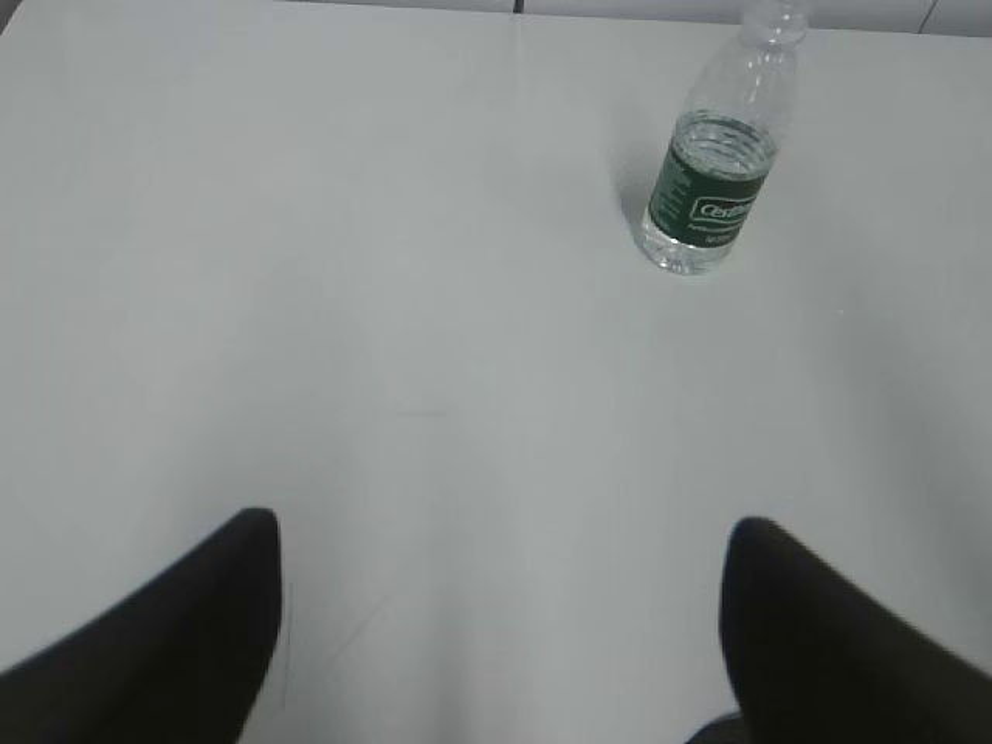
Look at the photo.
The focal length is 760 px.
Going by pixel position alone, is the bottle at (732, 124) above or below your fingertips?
Above.
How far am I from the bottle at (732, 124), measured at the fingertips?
356 millimetres.
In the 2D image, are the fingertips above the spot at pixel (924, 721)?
Yes.
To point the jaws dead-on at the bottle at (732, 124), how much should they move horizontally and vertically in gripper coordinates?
Right 124 millimetres, up 36 millimetres.
